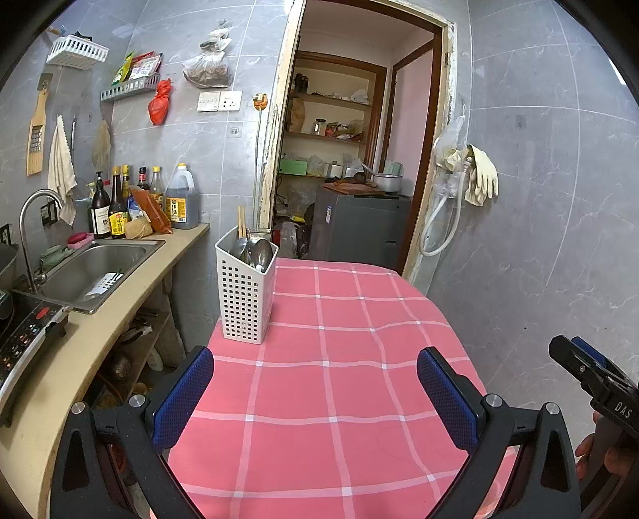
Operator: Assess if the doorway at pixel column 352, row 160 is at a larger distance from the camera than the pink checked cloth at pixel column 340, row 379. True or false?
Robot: true
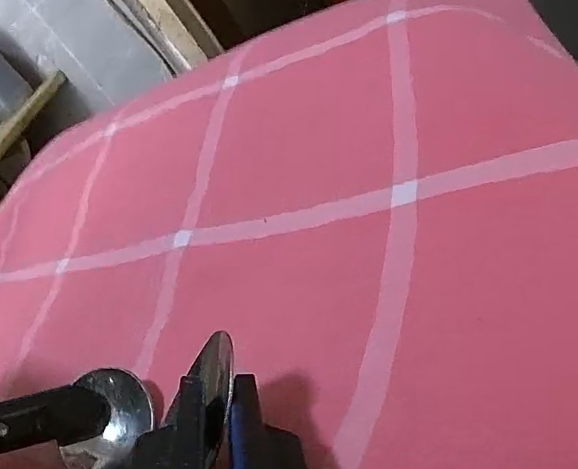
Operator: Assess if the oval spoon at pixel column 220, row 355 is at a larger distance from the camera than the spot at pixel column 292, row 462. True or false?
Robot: true
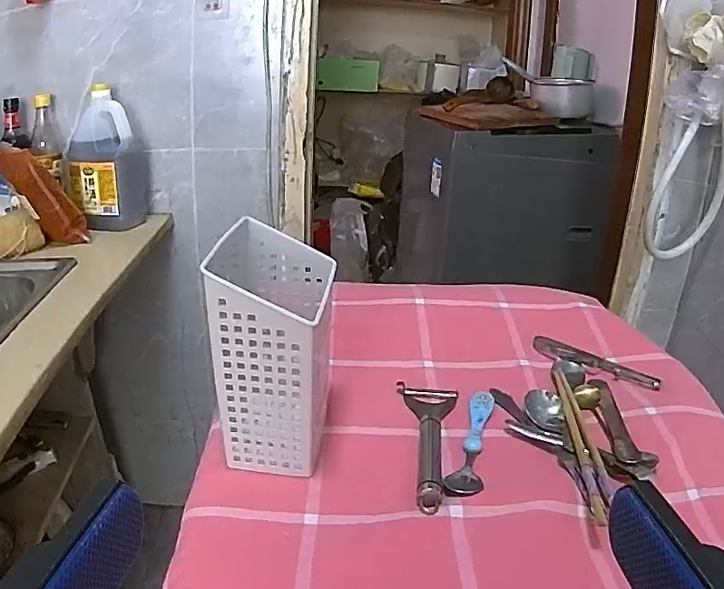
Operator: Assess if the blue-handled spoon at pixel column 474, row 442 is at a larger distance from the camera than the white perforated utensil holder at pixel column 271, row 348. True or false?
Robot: true
